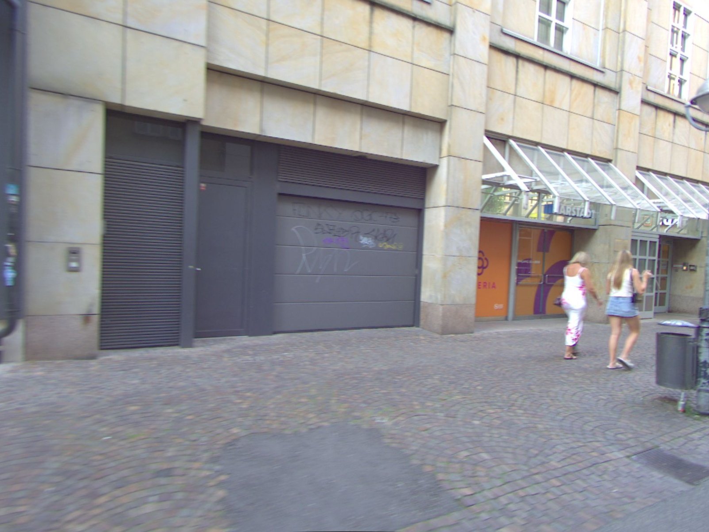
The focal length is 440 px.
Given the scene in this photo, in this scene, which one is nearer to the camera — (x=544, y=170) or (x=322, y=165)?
(x=322, y=165)

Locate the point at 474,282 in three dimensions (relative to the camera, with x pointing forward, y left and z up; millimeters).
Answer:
(10084, -2760, -364)

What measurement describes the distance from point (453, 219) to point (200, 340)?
16.2 ft

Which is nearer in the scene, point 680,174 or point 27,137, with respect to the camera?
point 27,137

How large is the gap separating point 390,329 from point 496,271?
143 inches

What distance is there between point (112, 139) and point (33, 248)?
1.67 metres

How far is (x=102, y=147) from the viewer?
5697 millimetres

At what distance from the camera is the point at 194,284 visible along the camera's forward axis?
671 centimetres

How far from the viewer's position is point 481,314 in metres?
10.2

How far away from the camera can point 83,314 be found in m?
5.41

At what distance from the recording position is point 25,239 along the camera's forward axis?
507 centimetres

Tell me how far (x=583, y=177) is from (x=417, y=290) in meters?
4.60

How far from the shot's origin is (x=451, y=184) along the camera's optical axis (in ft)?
26.9

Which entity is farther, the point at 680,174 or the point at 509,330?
the point at 680,174

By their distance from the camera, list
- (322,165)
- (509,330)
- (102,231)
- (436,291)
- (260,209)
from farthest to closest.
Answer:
(509,330) → (436,291) → (322,165) → (260,209) → (102,231)

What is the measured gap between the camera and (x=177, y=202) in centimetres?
619

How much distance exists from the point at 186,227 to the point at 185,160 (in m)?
0.89

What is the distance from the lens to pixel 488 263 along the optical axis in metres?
10.3

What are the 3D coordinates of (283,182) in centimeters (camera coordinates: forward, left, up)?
(725, 118, 133)

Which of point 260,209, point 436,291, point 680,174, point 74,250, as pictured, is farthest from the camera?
point 680,174

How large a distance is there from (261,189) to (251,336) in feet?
7.52

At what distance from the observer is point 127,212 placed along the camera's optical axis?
5.88 metres

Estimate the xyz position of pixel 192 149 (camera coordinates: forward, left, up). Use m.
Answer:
(6.14, 2.29, 1.58)
